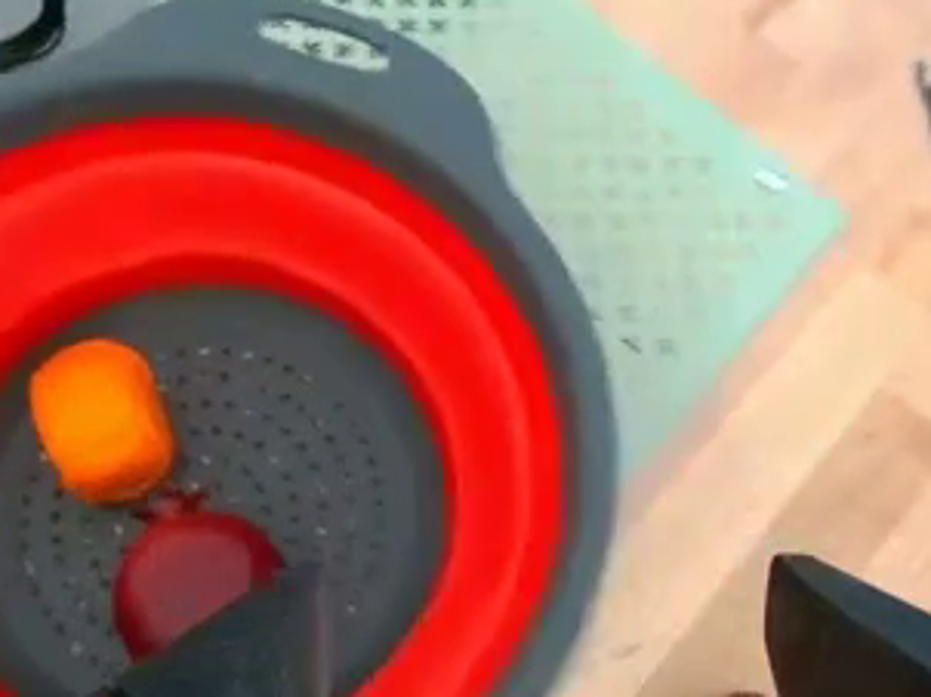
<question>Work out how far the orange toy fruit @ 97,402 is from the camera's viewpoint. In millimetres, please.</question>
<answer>Somewhere near 258 mm.</answer>
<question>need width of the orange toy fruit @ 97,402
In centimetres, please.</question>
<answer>Around 3.2 cm, I'd say.</answer>
